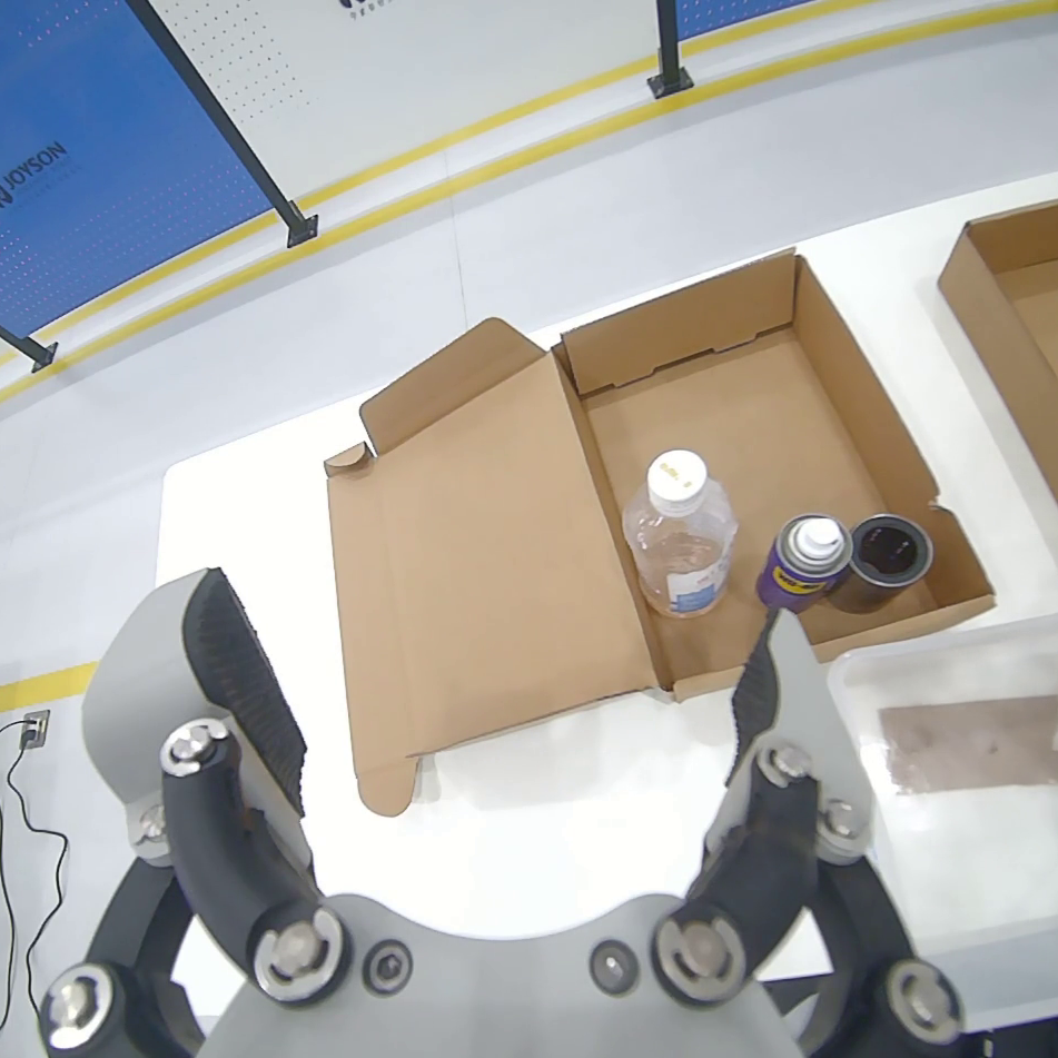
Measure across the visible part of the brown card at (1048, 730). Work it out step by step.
Physical span ≈ 6.0 cm
Opposite edges: (1047, 695), (1052, 785)
Span in the image = sqrt((1052 - 1047)^2 + (785 - 695)^2) = 90 px
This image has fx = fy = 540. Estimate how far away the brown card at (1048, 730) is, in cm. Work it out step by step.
Depth = focal length * physical span / span in the image = 540 * 6.0 / 90 = 36.0 cm
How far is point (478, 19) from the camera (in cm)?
156.0
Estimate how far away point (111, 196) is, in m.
1.86
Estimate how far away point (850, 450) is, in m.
0.43
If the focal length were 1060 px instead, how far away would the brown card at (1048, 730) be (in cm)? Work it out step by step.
Depth = focal length * physical span / span in the image = 1060 * 6.0 / 90 = 70.7 cm
